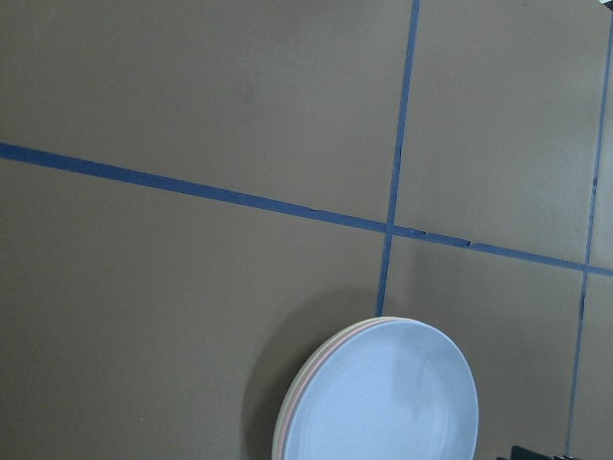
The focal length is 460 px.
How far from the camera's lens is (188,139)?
371 mm

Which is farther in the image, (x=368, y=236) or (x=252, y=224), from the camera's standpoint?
(x=368, y=236)

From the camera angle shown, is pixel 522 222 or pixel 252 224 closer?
pixel 252 224

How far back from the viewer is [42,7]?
0.317 metres

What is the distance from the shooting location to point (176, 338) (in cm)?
36.9

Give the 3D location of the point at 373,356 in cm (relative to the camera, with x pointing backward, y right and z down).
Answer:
(-45.4, 6.6, 12.5)

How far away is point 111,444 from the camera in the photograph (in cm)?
34.5

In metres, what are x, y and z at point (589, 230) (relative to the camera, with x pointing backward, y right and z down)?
(-0.695, 0.426, 0.001)

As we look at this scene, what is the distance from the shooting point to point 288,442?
38.9 centimetres

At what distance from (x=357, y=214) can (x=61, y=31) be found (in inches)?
11.42

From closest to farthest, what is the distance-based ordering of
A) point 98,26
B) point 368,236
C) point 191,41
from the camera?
point 98,26 → point 191,41 → point 368,236

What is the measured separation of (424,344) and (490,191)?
218 mm

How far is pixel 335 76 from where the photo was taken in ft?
1.461

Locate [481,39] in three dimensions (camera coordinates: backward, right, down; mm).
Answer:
(-555, 209, -229)

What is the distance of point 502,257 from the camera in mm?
584

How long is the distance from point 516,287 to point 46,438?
1.770 ft

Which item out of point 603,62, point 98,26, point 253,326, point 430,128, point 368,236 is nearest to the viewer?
point 98,26

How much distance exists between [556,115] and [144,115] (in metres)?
0.557

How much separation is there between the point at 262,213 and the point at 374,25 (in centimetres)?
23.0

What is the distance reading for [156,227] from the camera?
35.9 cm

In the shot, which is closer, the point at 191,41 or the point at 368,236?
the point at 191,41

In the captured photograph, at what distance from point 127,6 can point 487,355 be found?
532 mm

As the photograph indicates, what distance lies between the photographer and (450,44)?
1.730 feet
